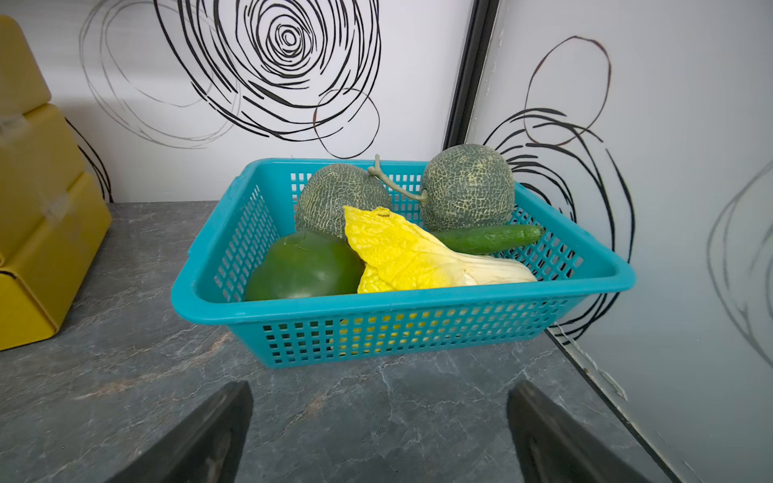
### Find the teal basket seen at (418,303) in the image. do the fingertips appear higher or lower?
Lower.

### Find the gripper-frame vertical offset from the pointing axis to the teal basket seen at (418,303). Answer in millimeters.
24 millimeters down.

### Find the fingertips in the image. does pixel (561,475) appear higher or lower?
Lower.

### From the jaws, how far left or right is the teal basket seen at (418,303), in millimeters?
25 millimeters to the right.

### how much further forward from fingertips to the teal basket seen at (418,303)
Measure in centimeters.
7.7 centimeters.

